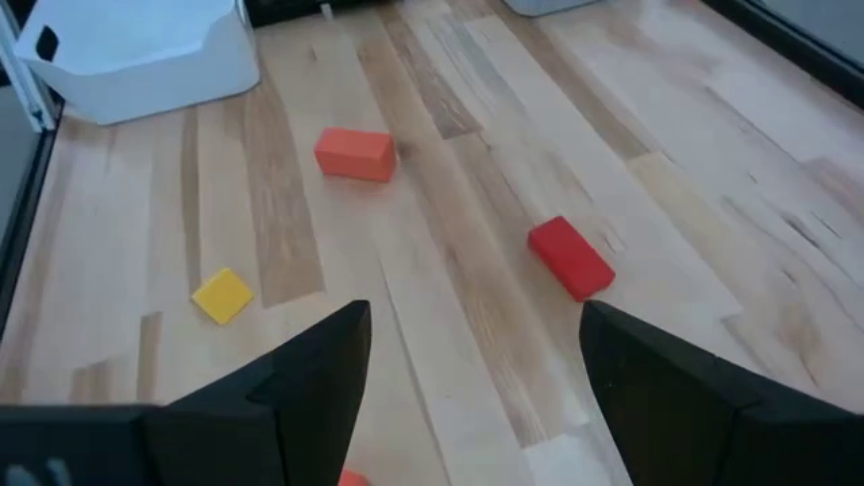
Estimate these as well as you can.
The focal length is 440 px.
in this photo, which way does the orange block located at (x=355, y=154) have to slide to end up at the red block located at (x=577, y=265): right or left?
right

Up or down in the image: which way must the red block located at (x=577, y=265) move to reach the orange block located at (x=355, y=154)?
up

